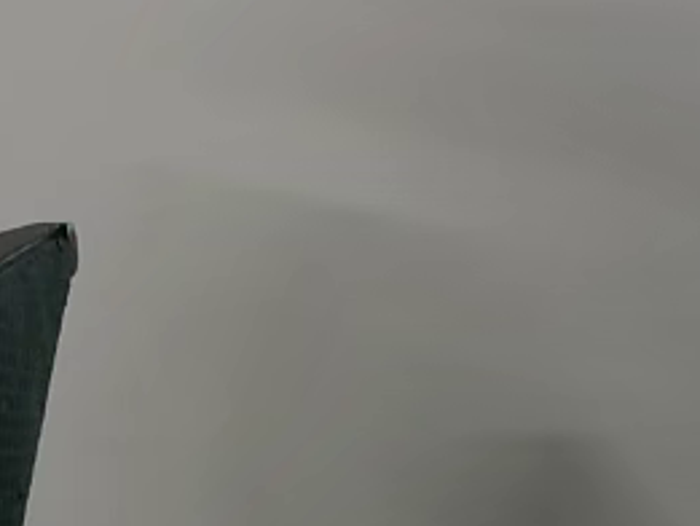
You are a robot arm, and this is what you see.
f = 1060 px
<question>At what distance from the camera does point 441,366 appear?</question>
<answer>approximately 12.3 cm</answer>
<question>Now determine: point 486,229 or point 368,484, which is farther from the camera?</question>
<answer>point 486,229</answer>
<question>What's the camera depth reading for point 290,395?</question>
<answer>approximately 12.0 cm</answer>
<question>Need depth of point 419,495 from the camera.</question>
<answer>approximately 11.3 cm</answer>
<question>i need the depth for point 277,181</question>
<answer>approximately 14.3 cm</answer>
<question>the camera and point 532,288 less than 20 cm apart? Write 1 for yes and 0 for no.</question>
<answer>1</answer>
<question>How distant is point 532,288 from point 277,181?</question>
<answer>approximately 3.8 cm</answer>
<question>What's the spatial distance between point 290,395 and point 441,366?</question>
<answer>approximately 1.8 cm</answer>
